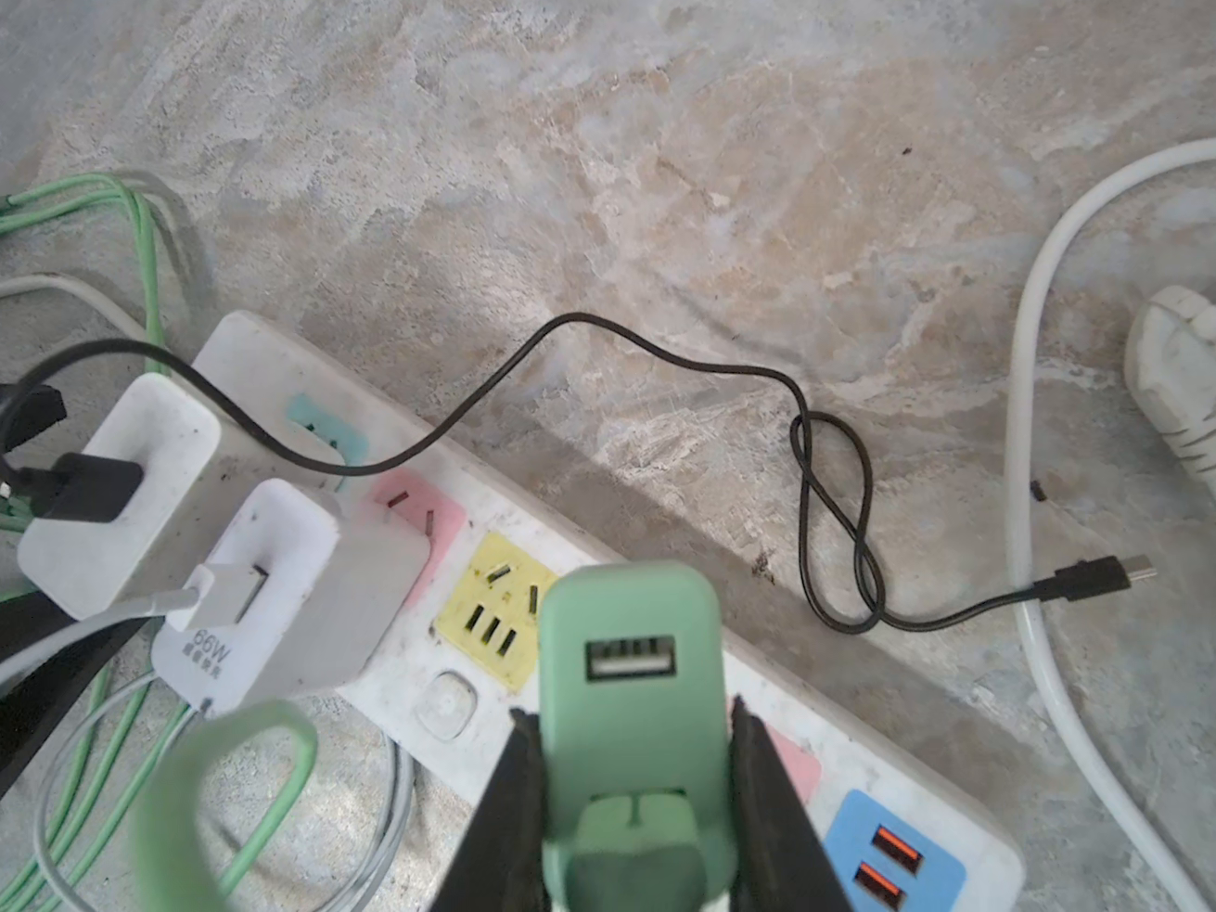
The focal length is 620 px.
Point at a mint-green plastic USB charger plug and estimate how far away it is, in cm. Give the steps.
Location: (633, 668)
Edges: (542, 740), (728, 735)
Size in the image = √((728 − 542)² + (740 − 735)²) = 186 px
Physical size ≈ 2.4 cm
Distance = focal length × physical size ÷ size in the image = 620 × 2.4 ÷ 186 = 8.0 cm
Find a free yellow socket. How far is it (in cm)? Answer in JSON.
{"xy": [493, 608], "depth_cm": 19.5}
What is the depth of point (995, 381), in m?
0.219
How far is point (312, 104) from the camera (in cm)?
28.0
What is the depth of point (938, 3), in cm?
25.1
